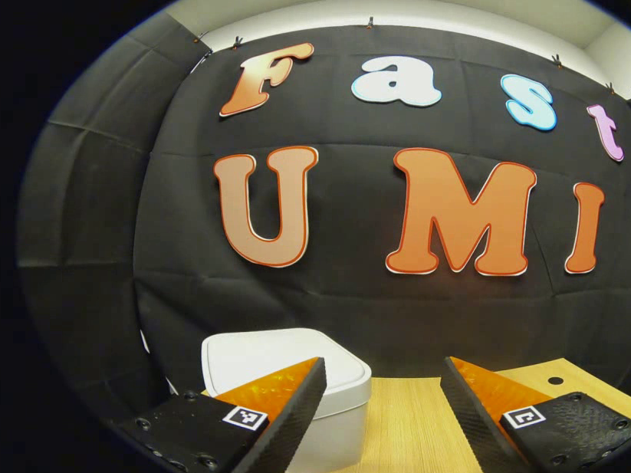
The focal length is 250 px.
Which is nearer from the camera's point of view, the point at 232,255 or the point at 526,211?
the point at 526,211

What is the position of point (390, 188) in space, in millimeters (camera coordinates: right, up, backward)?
(160, 122, -511)

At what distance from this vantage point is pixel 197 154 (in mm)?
647

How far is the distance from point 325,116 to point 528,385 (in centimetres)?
103.9

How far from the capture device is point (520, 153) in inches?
16.48

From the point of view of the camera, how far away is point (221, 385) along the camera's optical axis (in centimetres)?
22.9

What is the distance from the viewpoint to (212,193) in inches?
25.24

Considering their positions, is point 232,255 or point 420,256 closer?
point 420,256

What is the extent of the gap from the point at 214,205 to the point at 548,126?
962mm

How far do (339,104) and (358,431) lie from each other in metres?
0.762

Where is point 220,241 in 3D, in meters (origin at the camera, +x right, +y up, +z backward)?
(-0.265, -0.014, -0.644)

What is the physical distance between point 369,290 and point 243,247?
339mm

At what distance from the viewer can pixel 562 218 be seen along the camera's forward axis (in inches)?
15.48

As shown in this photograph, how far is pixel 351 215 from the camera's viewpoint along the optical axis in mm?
539

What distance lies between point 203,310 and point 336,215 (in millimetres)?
511

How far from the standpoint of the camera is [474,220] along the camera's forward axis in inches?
17.98

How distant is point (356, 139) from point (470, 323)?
23.61 inches

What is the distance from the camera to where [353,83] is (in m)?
0.536

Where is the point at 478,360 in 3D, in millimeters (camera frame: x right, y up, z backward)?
(448, -421, -515)

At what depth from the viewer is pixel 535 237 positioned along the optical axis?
42.3cm
